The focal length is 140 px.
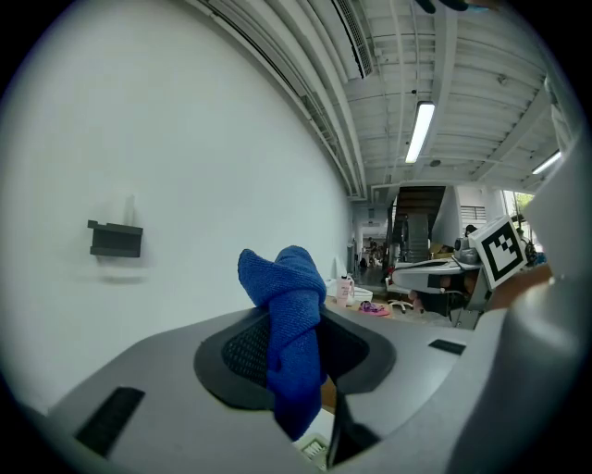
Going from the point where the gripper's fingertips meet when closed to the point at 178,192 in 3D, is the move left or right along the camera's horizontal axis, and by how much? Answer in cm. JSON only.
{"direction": "left", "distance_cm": 42.9}

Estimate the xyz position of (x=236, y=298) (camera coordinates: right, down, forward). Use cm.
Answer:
(-28.1, 29.7, 64.1)

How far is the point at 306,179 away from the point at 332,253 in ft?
3.94

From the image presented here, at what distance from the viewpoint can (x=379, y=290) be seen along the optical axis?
2433mm

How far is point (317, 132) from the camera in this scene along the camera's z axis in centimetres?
140.5

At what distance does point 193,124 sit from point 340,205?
255.0 cm

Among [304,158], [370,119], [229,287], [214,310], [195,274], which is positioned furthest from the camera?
[370,119]

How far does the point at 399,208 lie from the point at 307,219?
3.23 metres

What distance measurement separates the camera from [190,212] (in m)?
0.46

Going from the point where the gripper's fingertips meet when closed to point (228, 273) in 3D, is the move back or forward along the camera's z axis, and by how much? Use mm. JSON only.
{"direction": "forward", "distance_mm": 499}

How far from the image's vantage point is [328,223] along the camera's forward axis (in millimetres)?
1898

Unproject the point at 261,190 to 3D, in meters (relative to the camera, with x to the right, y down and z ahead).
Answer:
(-0.187, -0.291, 0.794)

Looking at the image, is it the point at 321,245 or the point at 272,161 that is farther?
the point at 321,245

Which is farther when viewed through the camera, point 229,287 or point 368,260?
point 368,260

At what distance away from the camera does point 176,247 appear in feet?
1.38

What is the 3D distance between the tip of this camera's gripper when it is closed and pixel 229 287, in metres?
0.62

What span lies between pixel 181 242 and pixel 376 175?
11.598ft

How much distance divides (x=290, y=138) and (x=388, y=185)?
2621mm

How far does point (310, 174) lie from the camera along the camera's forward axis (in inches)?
55.11

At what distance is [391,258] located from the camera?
10.807ft

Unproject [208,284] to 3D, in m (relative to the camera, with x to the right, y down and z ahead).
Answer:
(-0.354, 0.192, 0.523)

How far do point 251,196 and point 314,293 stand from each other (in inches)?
28.91

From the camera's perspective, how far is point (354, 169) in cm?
222.7

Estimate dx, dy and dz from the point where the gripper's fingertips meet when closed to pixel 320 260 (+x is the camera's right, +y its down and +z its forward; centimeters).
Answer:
(32.1, 20.1, 151.9)

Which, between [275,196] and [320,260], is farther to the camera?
[320,260]

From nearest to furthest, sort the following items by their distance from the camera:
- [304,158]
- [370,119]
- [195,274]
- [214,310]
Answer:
[195,274], [214,310], [304,158], [370,119]

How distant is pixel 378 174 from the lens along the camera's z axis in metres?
2.67
